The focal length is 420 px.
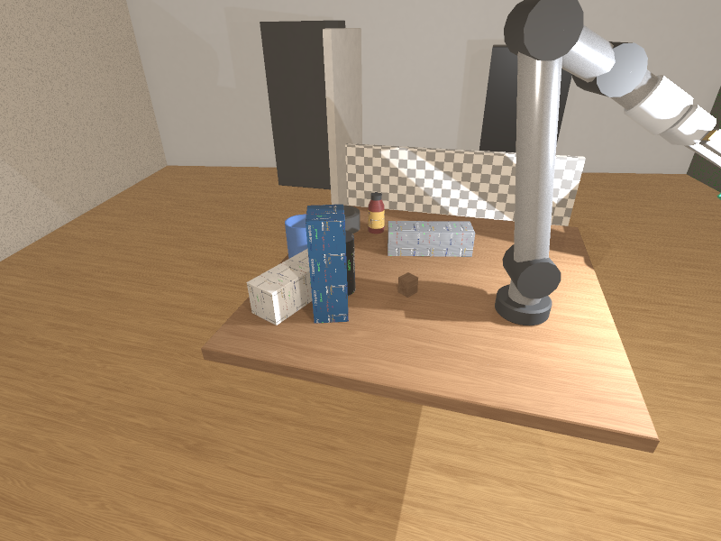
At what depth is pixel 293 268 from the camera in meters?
0.838

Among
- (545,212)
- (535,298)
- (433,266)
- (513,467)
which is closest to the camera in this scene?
(545,212)

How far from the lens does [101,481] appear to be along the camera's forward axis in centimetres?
142.1

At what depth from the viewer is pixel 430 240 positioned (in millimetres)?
1003

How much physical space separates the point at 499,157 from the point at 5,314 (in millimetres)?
2632

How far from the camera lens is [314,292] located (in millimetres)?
764

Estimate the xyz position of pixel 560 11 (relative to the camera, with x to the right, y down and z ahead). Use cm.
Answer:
(25.6, -33.3, 53.4)

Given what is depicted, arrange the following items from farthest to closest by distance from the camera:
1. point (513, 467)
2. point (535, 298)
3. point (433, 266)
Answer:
point (513, 467) > point (433, 266) > point (535, 298)

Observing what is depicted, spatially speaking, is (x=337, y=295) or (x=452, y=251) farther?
(x=452, y=251)

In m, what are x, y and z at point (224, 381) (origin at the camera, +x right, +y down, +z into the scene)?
(-0.592, 0.485, 1.813)

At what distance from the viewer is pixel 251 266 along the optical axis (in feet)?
8.824

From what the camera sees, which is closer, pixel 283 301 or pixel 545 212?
pixel 545 212

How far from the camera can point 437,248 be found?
39.90 inches

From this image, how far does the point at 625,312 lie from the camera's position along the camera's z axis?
86.88 inches

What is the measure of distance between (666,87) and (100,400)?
6.796 ft

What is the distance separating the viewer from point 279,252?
2.857 meters

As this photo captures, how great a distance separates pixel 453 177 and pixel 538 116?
751 mm

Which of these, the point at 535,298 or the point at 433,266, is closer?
the point at 535,298

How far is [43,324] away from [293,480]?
1691 millimetres

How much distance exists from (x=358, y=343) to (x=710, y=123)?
664 mm

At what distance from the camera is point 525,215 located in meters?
0.699

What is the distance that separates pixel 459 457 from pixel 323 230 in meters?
1.145

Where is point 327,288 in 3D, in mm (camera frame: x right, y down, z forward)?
(-60, 34, 762)
